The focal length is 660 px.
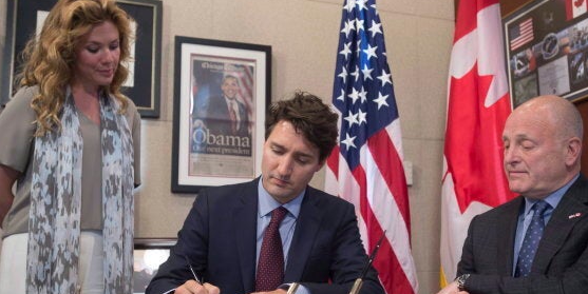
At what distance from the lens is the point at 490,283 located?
1.80m

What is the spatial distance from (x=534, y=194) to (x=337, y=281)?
28.1 inches

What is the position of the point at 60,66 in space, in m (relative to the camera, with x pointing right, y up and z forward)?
(-0.75, 0.26, 2.12)

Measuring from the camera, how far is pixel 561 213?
6.57 ft

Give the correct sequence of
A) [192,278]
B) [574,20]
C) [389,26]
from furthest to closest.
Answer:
[389,26], [574,20], [192,278]

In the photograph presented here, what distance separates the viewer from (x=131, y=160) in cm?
227

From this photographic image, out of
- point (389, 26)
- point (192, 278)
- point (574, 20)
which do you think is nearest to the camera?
point (192, 278)

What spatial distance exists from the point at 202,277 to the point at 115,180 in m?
0.46

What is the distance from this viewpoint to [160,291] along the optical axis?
1.71 metres

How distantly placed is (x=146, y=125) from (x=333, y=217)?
1.51 metres

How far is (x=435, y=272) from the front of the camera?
3.74m

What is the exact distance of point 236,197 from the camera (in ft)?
6.74

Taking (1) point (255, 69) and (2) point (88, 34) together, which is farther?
(1) point (255, 69)

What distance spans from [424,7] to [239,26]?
120 cm

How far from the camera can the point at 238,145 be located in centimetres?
340

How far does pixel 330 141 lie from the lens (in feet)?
6.95

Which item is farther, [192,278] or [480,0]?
[480,0]

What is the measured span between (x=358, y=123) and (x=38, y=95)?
1614mm

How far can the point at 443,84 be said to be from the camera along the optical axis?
3.93 metres

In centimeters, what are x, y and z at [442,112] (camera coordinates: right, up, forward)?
(88, 21, 389)

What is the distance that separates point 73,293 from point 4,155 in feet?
1.56

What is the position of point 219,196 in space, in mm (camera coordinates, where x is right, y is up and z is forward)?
(-235, -156, 2063)
